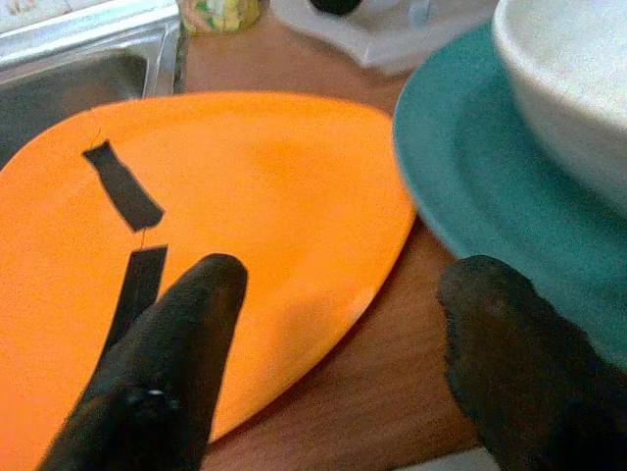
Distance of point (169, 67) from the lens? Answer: 35.8 cm
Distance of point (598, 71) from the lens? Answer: 16.4 cm
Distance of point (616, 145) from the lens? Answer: 8.8 cm
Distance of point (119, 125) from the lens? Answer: 25.6 cm
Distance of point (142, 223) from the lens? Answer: 19.7 cm
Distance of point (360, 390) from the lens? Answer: 12.7 cm
